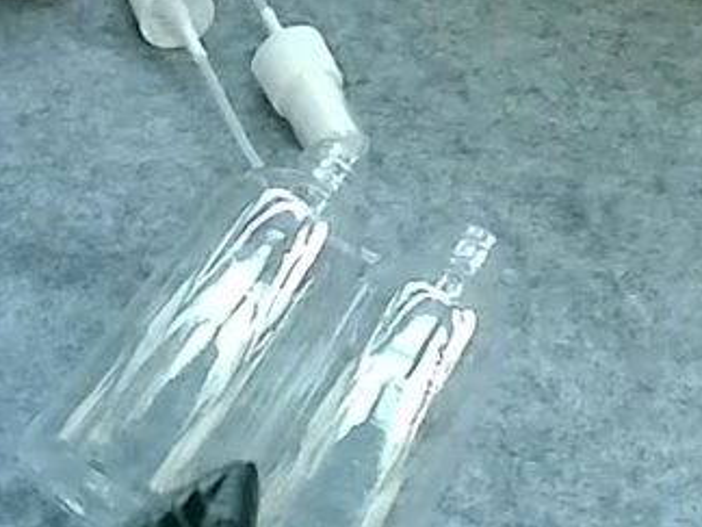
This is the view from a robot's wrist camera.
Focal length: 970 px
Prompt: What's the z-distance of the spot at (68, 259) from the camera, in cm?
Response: 25.7 cm.

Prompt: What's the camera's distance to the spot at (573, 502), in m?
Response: 0.237 m.

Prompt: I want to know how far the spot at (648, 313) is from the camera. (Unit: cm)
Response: 27.2 cm.

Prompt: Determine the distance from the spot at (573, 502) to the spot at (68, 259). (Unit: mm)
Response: 143 mm.

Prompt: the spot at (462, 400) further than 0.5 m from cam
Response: Nope.

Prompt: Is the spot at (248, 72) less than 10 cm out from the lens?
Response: Nope.

